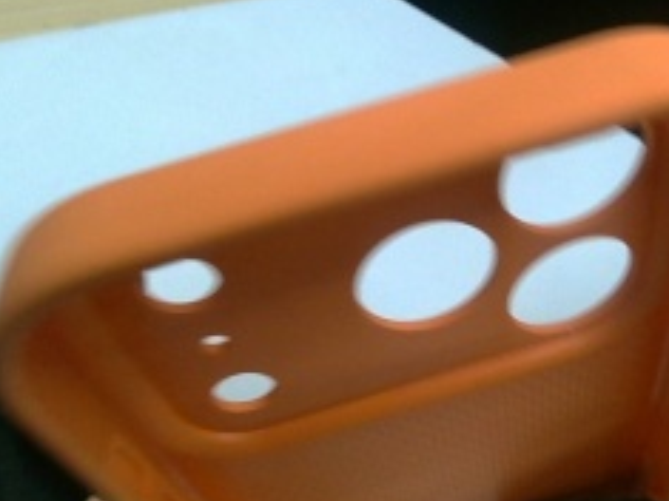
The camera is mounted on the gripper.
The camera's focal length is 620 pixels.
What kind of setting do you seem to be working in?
Indoors, close up at a tabletop
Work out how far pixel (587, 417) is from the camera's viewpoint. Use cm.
9.6
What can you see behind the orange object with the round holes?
A flat white surface is behind it.
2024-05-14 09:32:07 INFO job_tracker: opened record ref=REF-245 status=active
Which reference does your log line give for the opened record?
The opened record has the reference REF-245.
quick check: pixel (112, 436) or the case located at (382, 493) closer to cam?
pixel (112, 436)
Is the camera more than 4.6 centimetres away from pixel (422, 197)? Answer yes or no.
Yes.
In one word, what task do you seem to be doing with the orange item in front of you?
Inspection
